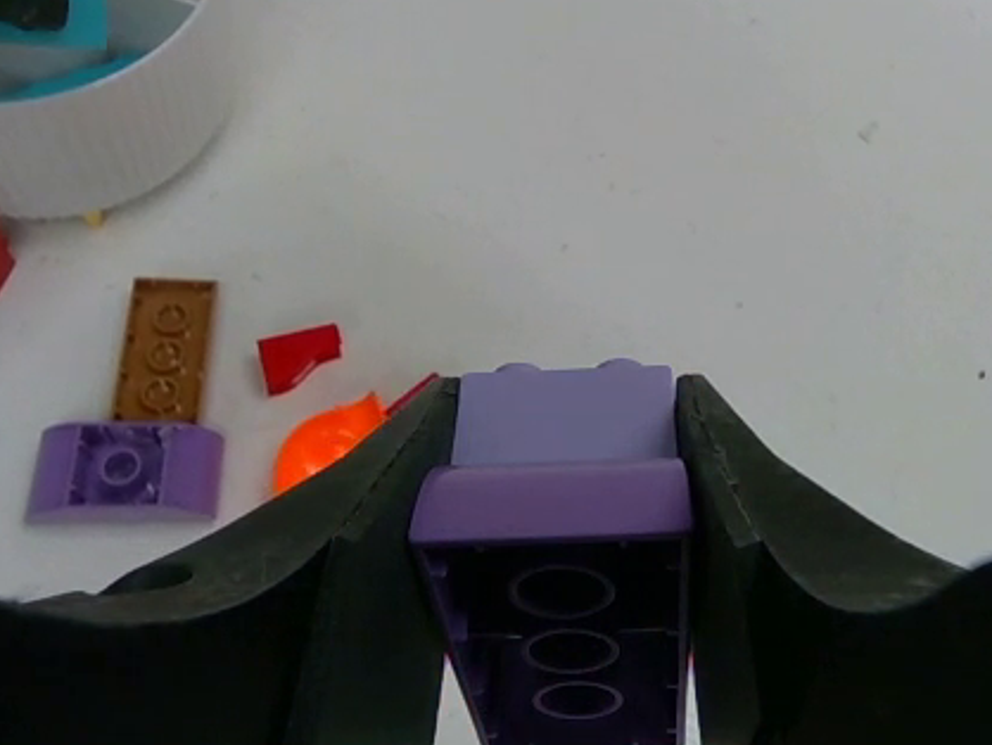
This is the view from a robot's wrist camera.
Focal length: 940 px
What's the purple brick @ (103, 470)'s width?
1.4 inches
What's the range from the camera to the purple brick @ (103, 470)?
12.8 inches
